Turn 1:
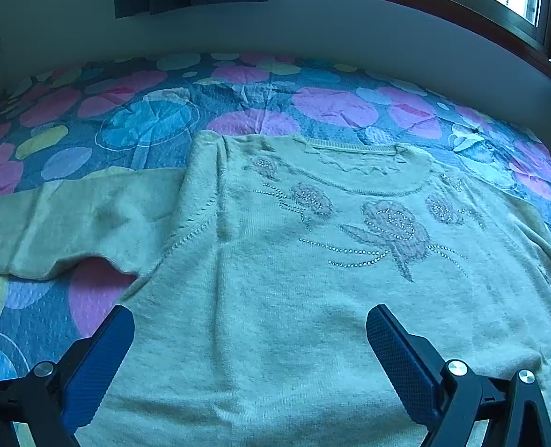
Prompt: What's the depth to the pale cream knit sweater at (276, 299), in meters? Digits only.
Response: 0.204

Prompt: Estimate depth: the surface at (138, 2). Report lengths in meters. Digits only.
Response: 0.441

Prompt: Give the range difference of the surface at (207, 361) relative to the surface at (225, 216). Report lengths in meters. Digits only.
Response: -0.097

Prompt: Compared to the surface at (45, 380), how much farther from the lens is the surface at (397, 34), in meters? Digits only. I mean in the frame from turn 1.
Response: 0.546

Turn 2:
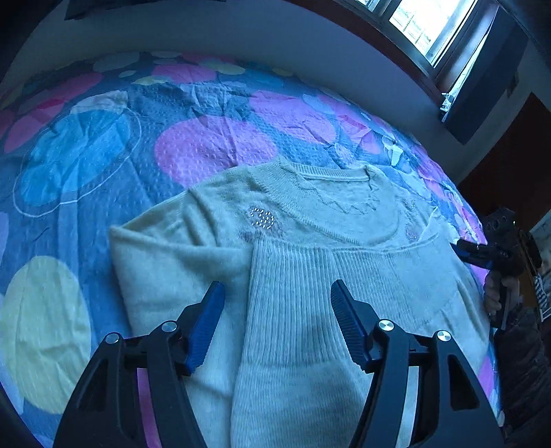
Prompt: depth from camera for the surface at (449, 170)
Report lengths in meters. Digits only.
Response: 1.339

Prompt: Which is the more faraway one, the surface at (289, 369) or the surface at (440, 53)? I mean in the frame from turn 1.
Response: surface at (440, 53)

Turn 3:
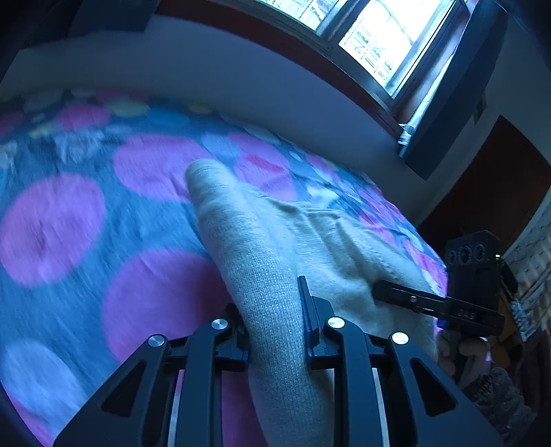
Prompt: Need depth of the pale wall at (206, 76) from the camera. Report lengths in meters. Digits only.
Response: 0.394

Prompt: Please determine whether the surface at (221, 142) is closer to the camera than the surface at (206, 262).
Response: no

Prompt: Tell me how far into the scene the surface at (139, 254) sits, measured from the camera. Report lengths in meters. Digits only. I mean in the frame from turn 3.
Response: 0.149

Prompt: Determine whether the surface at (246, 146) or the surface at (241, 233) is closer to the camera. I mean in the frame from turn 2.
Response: surface at (241, 233)

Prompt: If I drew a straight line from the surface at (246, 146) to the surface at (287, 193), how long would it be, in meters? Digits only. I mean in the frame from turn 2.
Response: 0.073

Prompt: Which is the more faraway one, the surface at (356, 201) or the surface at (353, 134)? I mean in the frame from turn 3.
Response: surface at (353, 134)

